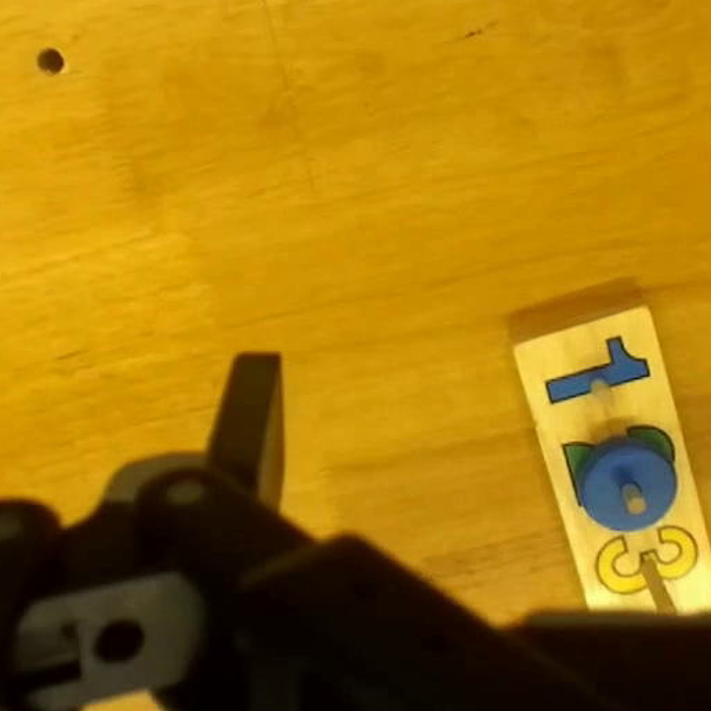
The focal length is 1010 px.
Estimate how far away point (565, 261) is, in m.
0.386
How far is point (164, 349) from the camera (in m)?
0.396
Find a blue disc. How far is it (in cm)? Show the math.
Location: (626, 471)
Opposite edges: (585, 465), (669, 507)
Size in the image = √((669 − 585)² + (507 − 465)²) = 94 px
Physical size ≈ 3.8 cm
Distance = focal length × physical size ÷ size in the image = 1010 × 3.8 ÷ 94 = 40.8 cm
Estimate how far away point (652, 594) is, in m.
0.414
